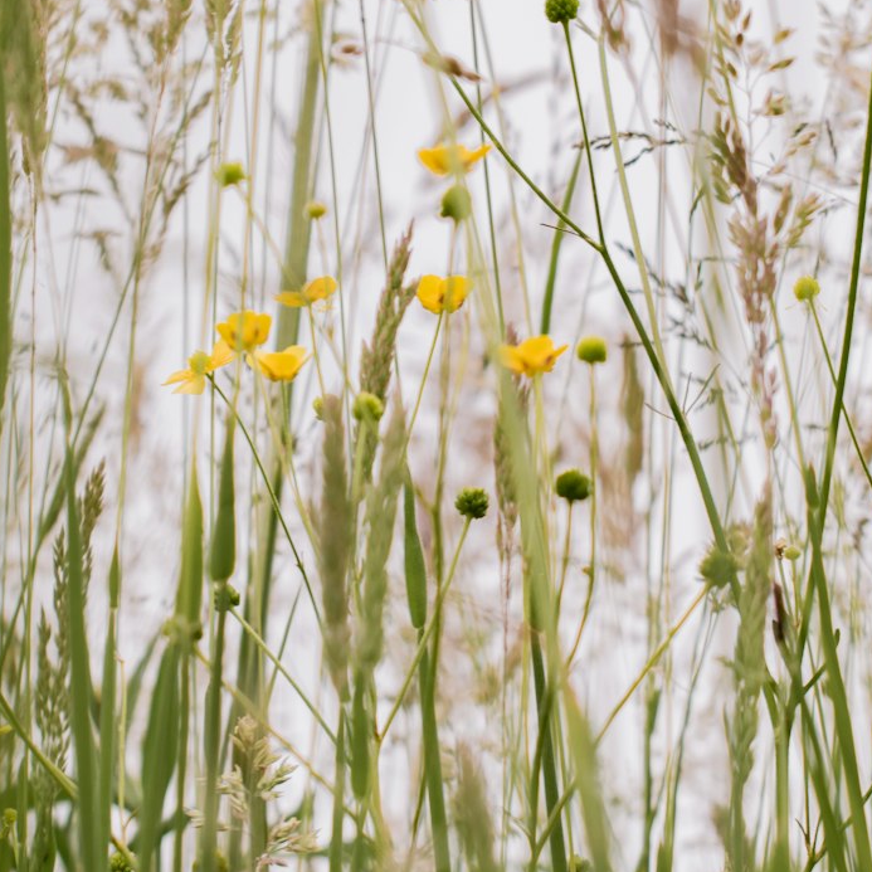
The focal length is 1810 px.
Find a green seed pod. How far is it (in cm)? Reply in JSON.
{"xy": [414, 564], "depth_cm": 51.9}
